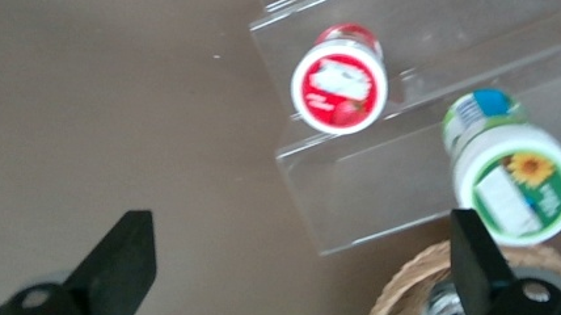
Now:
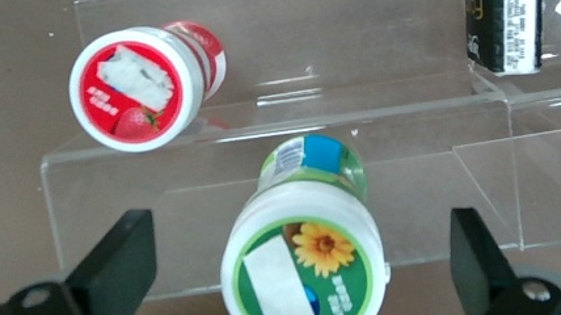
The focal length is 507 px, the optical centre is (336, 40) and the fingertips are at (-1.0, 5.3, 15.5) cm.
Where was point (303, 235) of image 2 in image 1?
[514, 163]
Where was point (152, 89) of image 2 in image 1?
[355, 85]
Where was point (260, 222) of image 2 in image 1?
[481, 161]
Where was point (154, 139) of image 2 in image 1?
[363, 121]
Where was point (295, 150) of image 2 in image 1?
[469, 105]
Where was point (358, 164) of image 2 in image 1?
[519, 105]
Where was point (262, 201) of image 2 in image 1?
[475, 147]
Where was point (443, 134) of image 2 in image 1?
out of view
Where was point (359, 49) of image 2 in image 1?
[485, 11]
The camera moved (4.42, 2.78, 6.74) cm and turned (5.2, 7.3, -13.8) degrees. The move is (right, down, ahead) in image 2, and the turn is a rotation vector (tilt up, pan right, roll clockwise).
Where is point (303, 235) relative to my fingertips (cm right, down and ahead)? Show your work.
Match in image 1: (514, 163)
Lens distortion: small
With the camera's turn undone = (514, 163) rotated by (-5.2, -7.3, 13.8) degrees = (410, 239)
Disparity in x = 410 - 303 = 107 px
Pixels from centre = 410 - 336 = 74 px
Depth = (focal length * move right - pixels from centre * move ahead) / disparity = (507 * 4.42 - 74 * 6.74) / 107 = (2240.94 - 498.76) / 107 = 1742.18 / 107 = 16.3 cm
Right of the camera = (x - centre x) * depth / focal length = (303 - 336) * 16.3 / 507 = -1.1 cm
Down from the camera = (y - centre y) * depth / focal length = (235 - 40) * 16.3 / 507 = 6.3 cm
Offset = (right, down, depth) - fingertips = (-1.1, 6.3, 16.3) - (-1.0, 5.3, 15.5) = (-0.1, 1.0, 0.8) cm
Would closing now pinch that exact spot? maybe
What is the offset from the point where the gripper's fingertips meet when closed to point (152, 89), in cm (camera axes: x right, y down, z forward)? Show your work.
Match in image 1: (355, 85)
Lens distortion: small
With the camera's turn undone = (355, 85) rotated by (-5.2, -7.3, 13.8) degrees = (274, 127)
Disparity in x = 274 - 152 = 122 px
Pixels from centre = 274 - 336 = -62 px
Depth = (focal length * move right - pixels from centre * move ahead) / disparity = (507 * 4.42 - (-62) * 6.74) / 122 = (2240.94 - (-417.88)) / 122 = 2658.82 / 122 = 21.8 cm
Right of the camera = (x - centre x) * depth / focal length = (152 - 336) * 21.8 / 507 = -7.9 cm
Down from the camera = (y - centre y) * depth / focal length = (89 - 40) * 21.8 / 507 = 2.1 cm
Offset = (right, down, depth) - fingertips = (-7.9, 2.1, 21.8) - (-1.0, 5.3, 15.5) = (-6.9, -3.2, 6.3) cm
Would closing now pinch that exact spot? no
